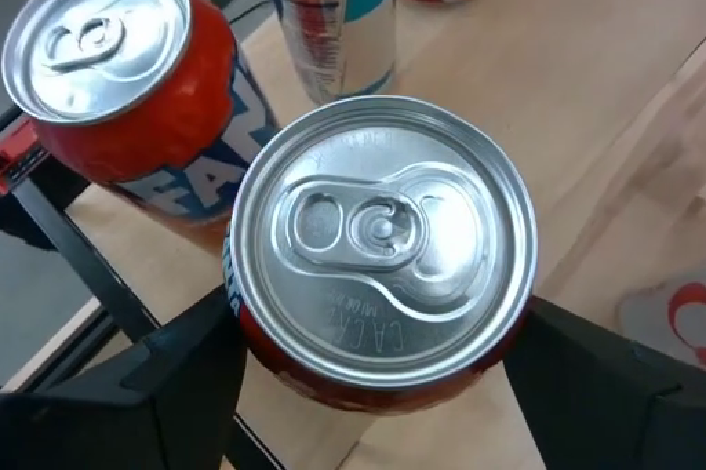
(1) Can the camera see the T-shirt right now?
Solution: no
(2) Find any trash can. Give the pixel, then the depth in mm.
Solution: This photo doesn't show any trash can.
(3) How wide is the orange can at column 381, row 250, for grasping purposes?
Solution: 57 millimetres
